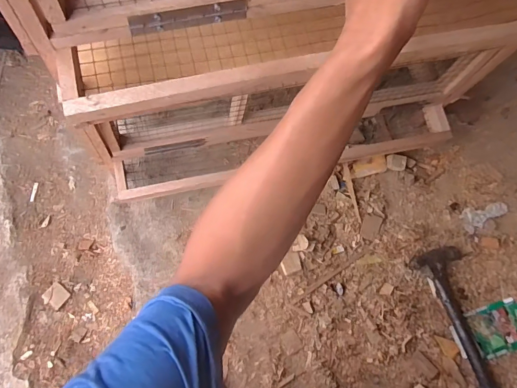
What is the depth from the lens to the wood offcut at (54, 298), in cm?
70.0
